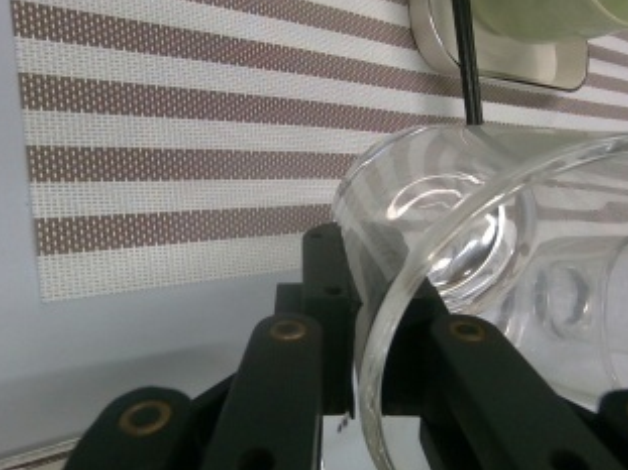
What's the depth to the spot at (497,19)? Roughly is fine.
Answer:
About 0.23 meters.
What's the depth to the spot at (33,396)? Roughly is fine.
Answer:
About 0.13 meters.
What's the depth to the spot at (269,105)? Roughly is fine.
Answer:
About 0.18 meters.
What's the depth to the spot at (160,269)? Roughly is fine.
Answer:
About 0.15 meters.
What's the depth to the spot at (91,323)? Roughly is fine.
Answer:
About 0.14 meters.
